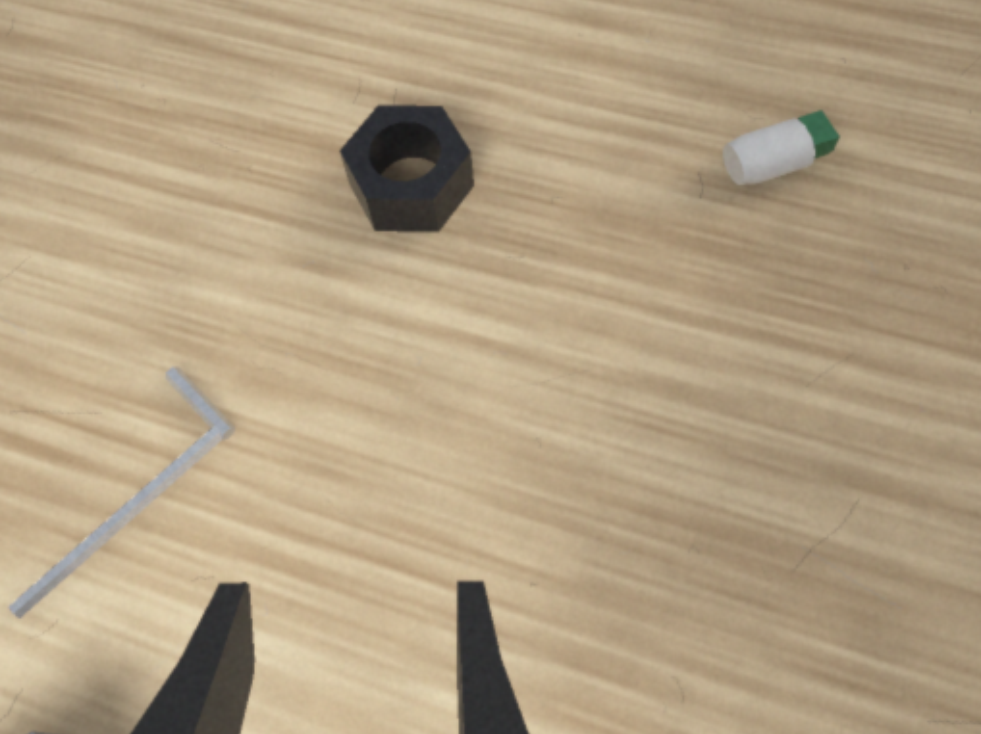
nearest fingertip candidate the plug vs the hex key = the hex key
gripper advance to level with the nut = 9 in
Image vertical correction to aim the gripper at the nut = up
